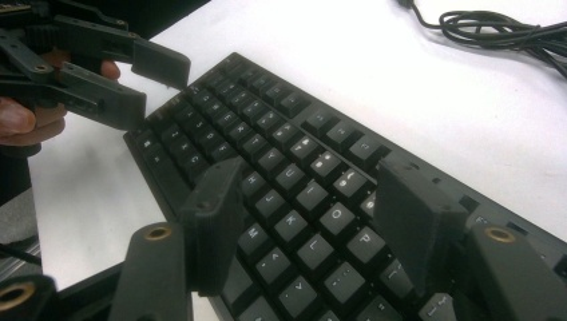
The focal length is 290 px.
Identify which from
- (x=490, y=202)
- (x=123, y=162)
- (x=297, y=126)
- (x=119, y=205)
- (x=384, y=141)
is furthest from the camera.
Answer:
(x=123, y=162)

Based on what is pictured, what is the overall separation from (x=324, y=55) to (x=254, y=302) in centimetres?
21.4

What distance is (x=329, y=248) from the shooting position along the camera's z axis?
0.136 meters

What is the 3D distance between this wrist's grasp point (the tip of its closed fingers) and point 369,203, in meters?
0.048

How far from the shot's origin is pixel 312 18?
12.24 inches

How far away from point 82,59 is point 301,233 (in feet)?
0.674

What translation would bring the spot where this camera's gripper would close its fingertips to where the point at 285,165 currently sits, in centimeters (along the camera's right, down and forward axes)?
(-0.7, -0.4, 6.4)

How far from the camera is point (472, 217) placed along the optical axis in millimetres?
125

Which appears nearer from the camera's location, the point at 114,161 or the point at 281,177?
the point at 281,177

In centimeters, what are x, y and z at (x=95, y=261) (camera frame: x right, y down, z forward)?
(-12.8, 6.9, 19.7)

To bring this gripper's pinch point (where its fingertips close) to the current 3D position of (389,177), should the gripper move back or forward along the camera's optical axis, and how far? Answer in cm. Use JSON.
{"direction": "back", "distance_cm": 2.4}

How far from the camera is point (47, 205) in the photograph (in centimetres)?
24.7

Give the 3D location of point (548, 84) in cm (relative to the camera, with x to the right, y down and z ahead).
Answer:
(16.5, -4.7, 18.0)

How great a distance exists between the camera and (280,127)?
19.7 centimetres

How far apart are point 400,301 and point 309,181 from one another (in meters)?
0.074

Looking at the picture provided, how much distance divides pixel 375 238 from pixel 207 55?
276 millimetres

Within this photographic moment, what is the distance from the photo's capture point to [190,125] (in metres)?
0.225

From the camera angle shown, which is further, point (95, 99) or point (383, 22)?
point (383, 22)

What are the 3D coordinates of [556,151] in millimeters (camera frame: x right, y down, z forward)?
(146, -5, 154)

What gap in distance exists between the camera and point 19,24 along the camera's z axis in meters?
0.177

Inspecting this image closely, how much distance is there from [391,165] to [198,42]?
0.326 meters

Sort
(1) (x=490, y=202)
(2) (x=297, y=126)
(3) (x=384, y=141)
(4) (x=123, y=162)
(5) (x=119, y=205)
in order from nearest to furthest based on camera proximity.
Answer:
(1) (x=490, y=202) → (3) (x=384, y=141) → (2) (x=297, y=126) → (5) (x=119, y=205) → (4) (x=123, y=162)

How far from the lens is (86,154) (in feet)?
0.899

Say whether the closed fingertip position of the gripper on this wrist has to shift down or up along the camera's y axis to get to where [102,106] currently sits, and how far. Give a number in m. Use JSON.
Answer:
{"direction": "up", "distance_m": 0.034}

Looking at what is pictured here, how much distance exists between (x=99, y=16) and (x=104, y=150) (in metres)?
0.118

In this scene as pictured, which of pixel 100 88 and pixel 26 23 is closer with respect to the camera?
pixel 100 88

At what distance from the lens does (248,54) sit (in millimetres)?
302
